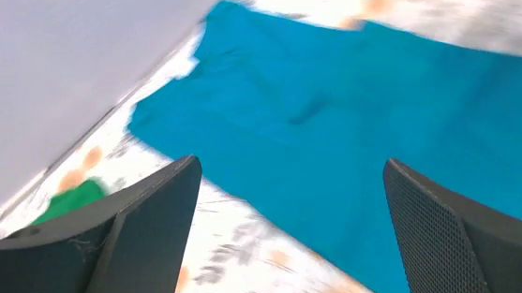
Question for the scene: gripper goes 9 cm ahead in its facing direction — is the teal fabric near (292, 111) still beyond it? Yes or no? Yes
